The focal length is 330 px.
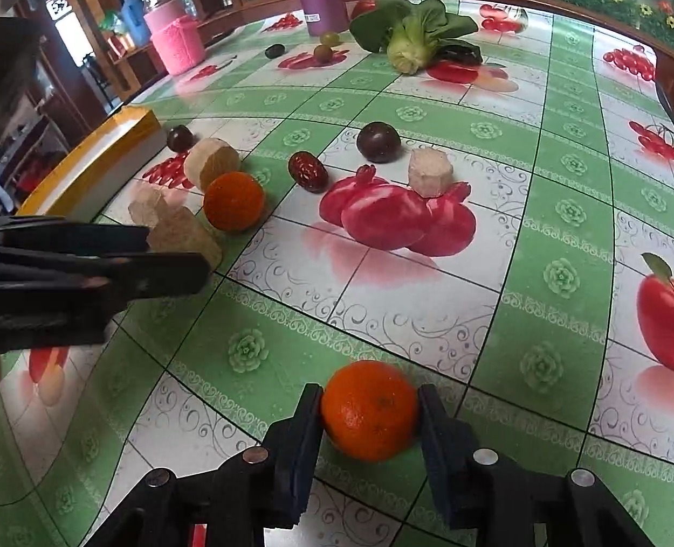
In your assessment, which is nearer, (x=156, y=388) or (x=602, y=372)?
(x=602, y=372)

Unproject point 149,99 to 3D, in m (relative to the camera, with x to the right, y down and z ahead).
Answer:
(-0.313, -0.293, 0.431)

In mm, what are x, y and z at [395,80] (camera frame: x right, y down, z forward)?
(49, -180, 267)

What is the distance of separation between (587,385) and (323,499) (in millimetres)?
120

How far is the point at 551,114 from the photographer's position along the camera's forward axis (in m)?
0.209

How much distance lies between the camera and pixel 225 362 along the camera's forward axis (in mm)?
148

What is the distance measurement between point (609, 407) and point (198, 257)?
0.629 ft

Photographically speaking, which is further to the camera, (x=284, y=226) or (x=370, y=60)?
(x=370, y=60)

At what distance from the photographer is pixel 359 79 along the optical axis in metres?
0.279

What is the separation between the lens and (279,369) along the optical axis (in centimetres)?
14.1

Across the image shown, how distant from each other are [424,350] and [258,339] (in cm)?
7.6

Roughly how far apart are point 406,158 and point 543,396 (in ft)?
0.518

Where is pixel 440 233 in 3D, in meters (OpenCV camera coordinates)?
(0.052, -0.021, 0.163)

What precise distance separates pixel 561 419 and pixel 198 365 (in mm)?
167

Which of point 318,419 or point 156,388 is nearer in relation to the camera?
point 318,419

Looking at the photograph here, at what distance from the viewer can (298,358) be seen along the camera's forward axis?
0.142m

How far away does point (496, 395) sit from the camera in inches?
4.51

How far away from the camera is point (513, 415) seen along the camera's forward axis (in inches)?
4.27

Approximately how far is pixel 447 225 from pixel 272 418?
0.126 meters

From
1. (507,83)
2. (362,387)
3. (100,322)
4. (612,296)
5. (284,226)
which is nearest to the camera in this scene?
(100,322)

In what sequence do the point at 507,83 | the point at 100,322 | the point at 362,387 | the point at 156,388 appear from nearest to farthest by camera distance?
the point at 100,322 → the point at 362,387 → the point at 156,388 → the point at 507,83

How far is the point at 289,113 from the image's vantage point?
26.1cm

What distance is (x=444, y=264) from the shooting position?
6.00 inches
